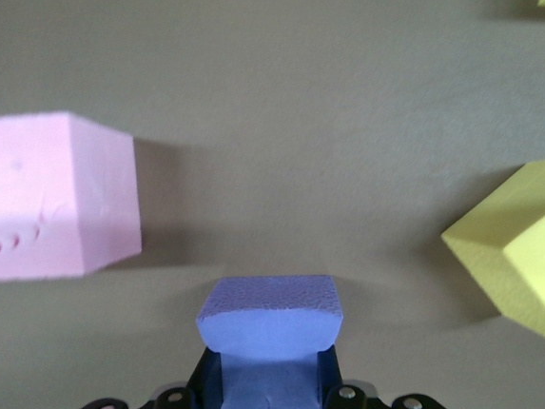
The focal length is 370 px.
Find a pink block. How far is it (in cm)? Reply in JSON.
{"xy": [65, 212], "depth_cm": 14.0}
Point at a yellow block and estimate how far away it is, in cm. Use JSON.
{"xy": [525, 242], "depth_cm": 14.4}
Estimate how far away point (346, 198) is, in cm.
20.0
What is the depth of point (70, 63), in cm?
19.2
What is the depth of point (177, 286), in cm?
20.3
